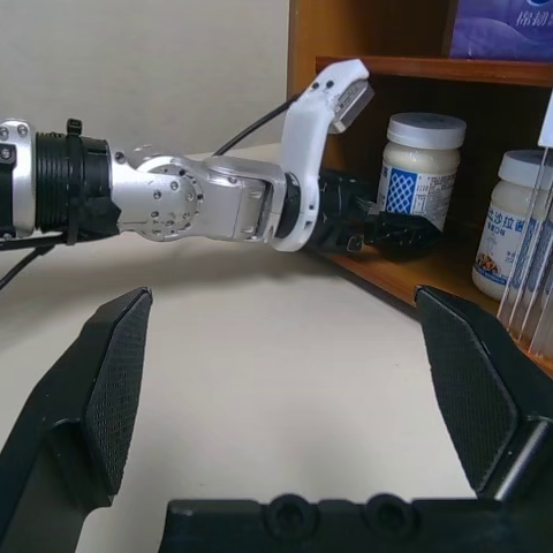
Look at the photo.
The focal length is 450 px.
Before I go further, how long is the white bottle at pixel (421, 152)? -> 7.6 centimeters
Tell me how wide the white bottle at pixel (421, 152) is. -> 5.1 centimeters
